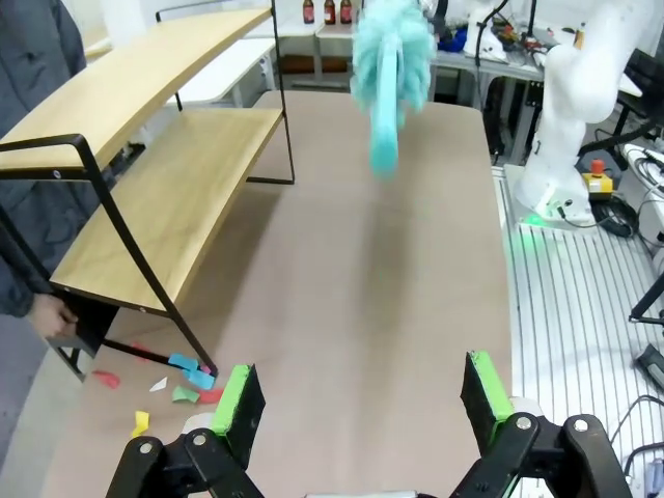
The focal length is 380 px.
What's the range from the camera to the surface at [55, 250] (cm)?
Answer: approx. 55.6 cm
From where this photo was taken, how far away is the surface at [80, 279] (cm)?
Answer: approx. 37.4 cm
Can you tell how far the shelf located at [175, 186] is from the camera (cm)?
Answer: approx. 47.4 cm
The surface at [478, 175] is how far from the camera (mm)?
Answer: approx. 726 mm
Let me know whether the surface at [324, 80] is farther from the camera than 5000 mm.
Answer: no
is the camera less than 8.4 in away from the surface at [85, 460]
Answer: no
